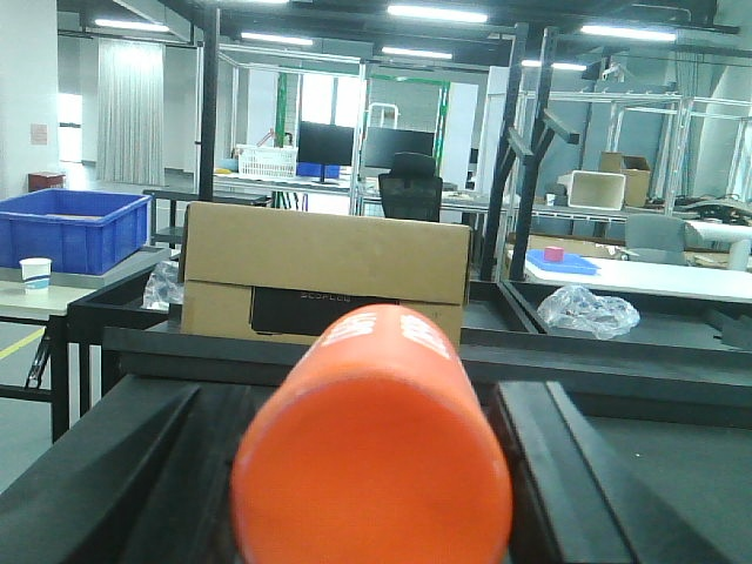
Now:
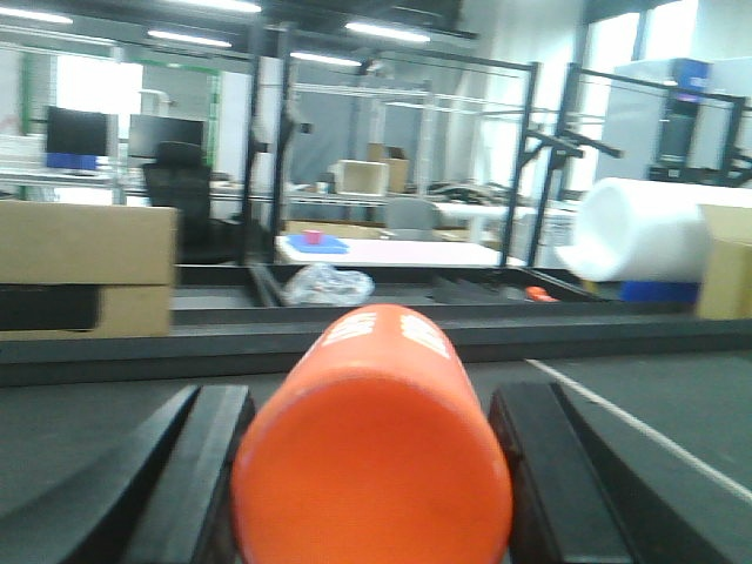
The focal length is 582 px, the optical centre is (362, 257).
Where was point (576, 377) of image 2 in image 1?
out of view
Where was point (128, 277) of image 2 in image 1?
[417, 292]
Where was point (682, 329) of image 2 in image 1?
out of view
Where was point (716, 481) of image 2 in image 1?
out of view
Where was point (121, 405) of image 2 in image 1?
hidden
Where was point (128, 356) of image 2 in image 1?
hidden
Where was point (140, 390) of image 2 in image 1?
hidden
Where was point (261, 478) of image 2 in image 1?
moved
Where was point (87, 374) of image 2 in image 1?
hidden
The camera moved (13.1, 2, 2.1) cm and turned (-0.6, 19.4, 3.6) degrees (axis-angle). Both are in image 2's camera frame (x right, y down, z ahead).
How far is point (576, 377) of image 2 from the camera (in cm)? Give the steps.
Same point in image 1: out of view, so can't triangulate
Depth: about 116.0 cm
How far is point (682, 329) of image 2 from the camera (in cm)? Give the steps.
Same point in image 1: out of view, so can't triangulate
Depth: about 135.7 cm
